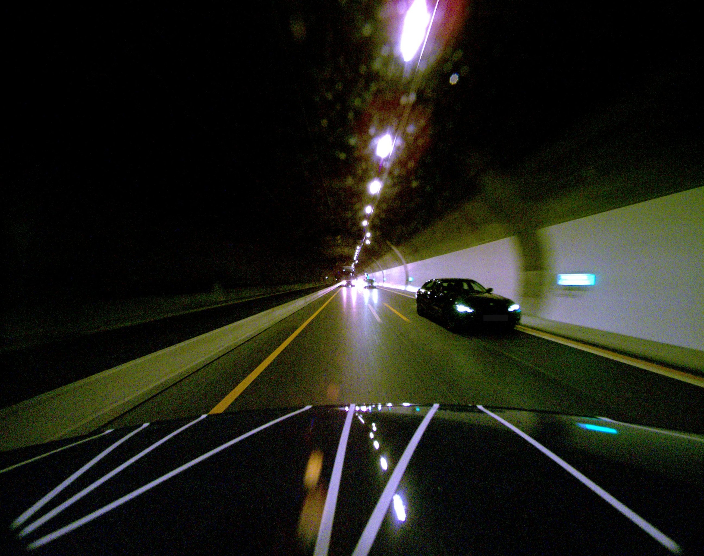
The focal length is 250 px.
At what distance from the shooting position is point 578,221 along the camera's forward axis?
22.3 feet

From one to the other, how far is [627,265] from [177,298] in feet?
61.6

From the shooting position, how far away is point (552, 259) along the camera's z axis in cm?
799

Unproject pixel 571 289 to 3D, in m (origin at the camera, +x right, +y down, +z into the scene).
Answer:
(6.46, 0.26, 7.32)

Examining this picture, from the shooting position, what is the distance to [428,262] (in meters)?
20.5

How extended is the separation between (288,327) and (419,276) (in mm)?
17908

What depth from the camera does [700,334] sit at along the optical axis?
455cm

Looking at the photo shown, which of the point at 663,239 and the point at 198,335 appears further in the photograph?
the point at 198,335

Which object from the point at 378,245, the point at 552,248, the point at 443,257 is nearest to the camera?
the point at 552,248

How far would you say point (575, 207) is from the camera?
6.70 metres

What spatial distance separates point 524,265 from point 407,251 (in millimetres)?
15752

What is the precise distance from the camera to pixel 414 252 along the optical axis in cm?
2329

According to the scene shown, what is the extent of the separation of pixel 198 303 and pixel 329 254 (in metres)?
45.0

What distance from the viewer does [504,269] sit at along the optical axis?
10669 mm

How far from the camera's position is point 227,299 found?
64.6ft

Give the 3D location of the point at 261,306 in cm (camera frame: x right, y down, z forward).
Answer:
(-583, 167, 1571)

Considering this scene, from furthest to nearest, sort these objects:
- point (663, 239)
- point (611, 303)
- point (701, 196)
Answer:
point (611, 303), point (663, 239), point (701, 196)

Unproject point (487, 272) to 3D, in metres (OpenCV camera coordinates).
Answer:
(6.49, -0.41, 11.96)

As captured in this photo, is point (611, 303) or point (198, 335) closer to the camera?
point (611, 303)

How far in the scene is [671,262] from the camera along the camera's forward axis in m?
5.05

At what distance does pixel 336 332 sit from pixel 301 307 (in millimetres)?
5866

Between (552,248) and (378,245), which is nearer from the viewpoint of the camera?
(552,248)

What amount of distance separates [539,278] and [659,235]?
3.58 meters
